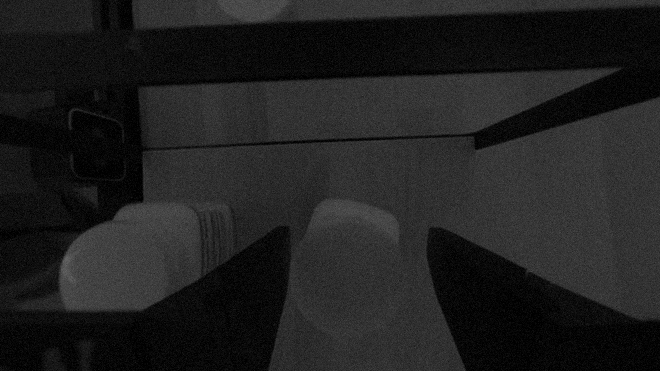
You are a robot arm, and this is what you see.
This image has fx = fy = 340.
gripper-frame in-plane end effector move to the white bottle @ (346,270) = Left by 0.6 cm, down by 1.0 cm
